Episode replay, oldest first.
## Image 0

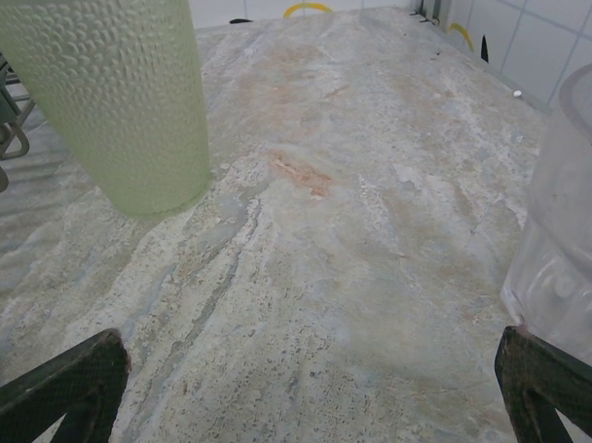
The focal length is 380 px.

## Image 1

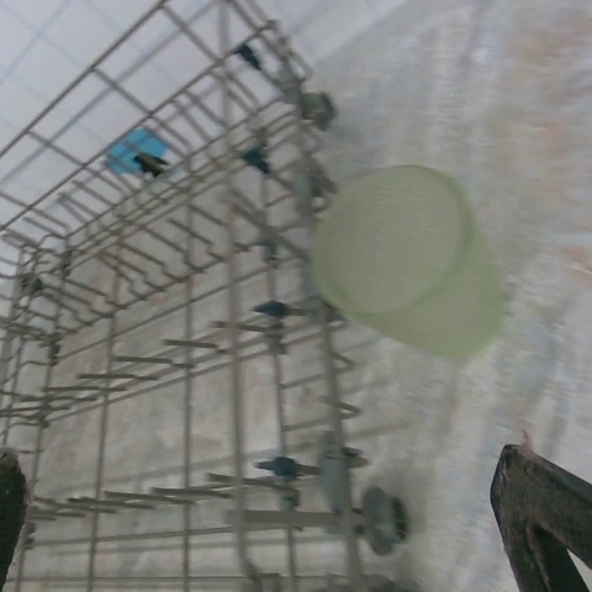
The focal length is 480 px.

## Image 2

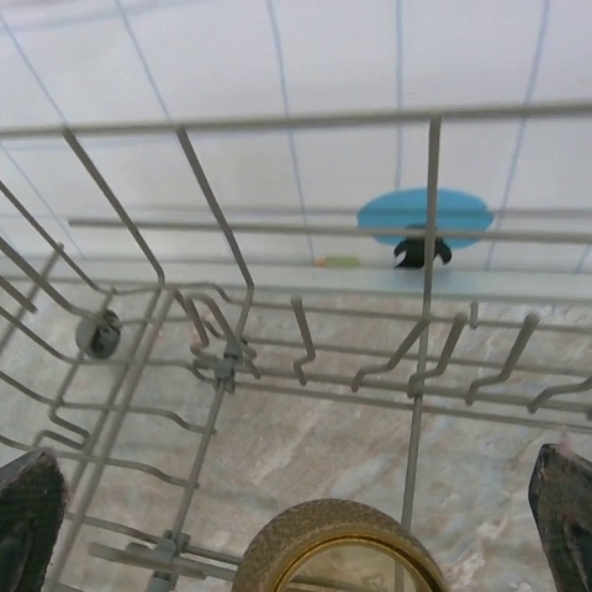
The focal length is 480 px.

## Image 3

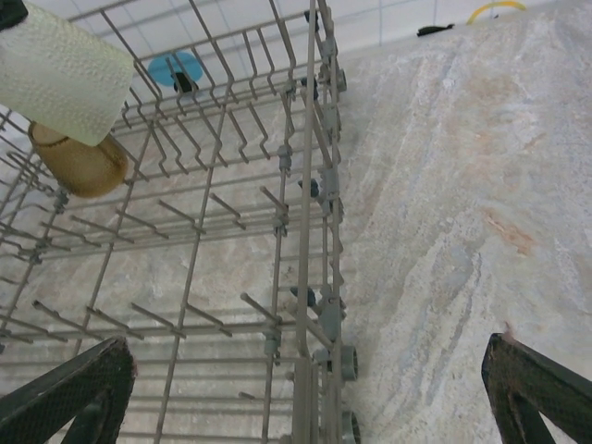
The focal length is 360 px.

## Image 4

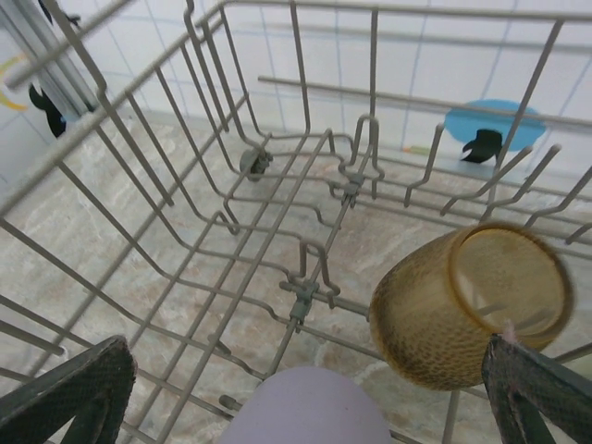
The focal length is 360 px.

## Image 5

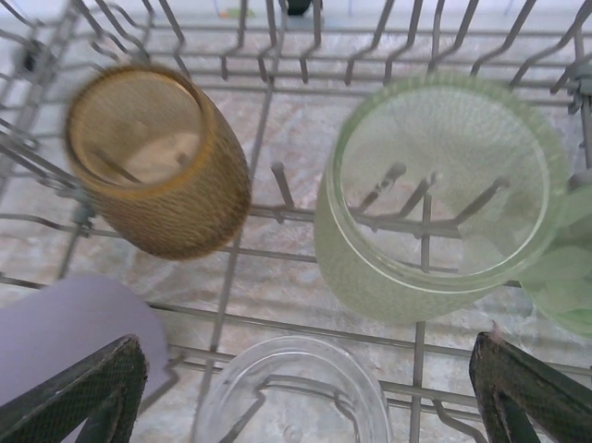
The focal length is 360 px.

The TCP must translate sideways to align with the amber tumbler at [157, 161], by 5.0 centimetres to the left.
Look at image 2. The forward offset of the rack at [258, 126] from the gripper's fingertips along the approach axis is 23.5 centimetres.
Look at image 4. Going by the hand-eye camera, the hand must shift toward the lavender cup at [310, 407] down.
